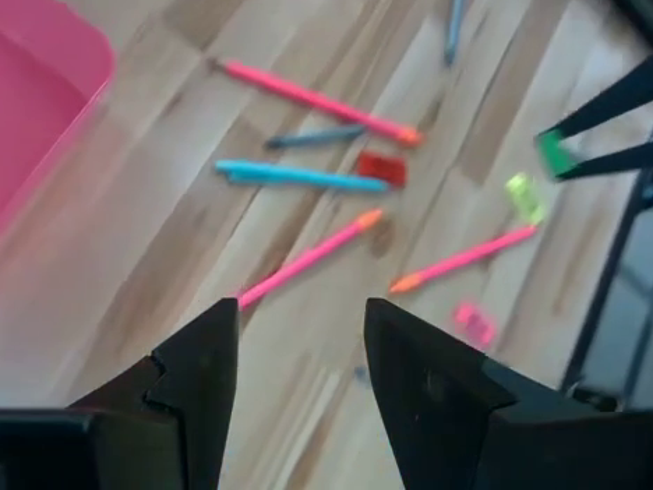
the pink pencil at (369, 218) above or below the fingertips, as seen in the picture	above
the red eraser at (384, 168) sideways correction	3.3 in right
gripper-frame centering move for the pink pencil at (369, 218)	2.7 in right; 2.0 in down
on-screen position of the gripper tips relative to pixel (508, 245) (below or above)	below
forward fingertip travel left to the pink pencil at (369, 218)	9.9 in
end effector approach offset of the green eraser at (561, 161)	4.6 in
